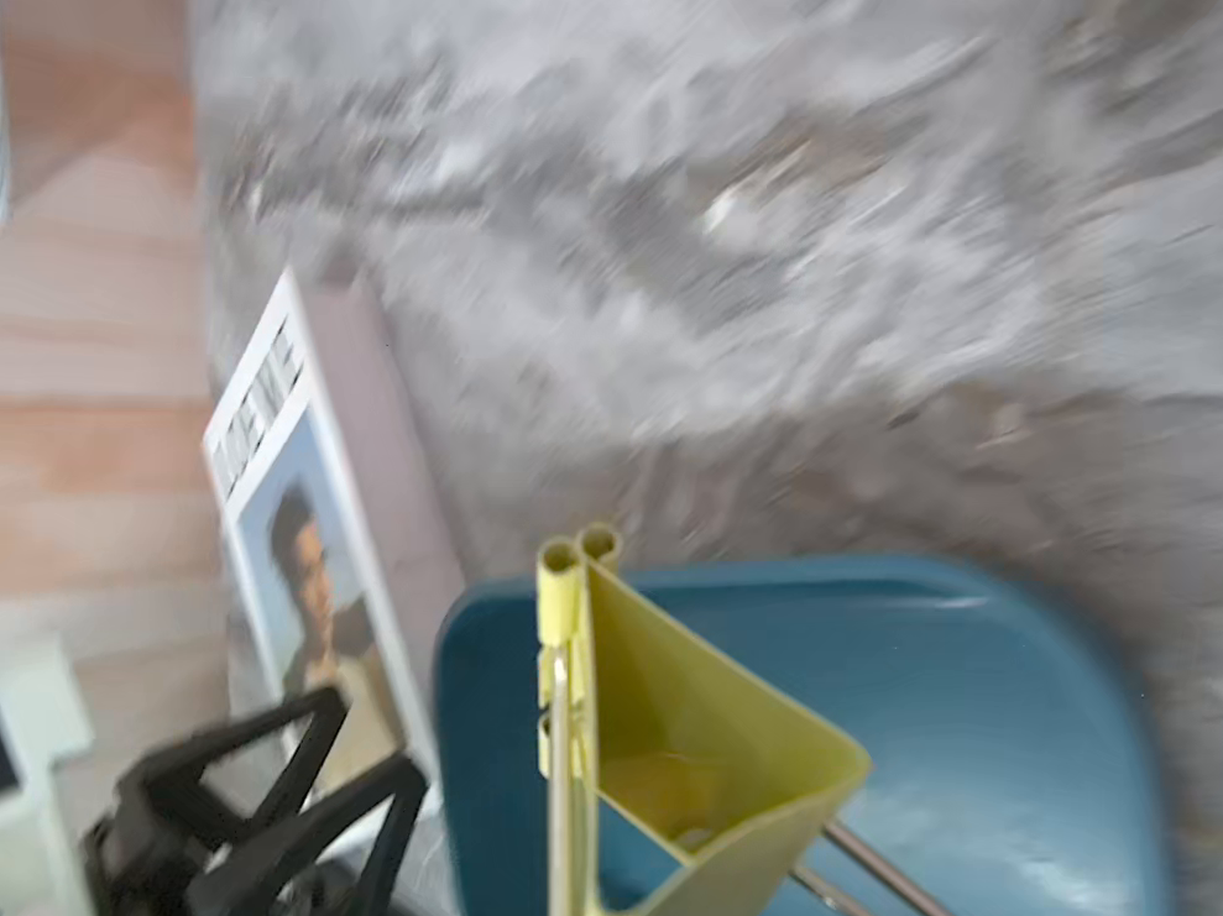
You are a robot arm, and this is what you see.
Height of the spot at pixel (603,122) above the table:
0 millimetres.
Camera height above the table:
248 millimetres.
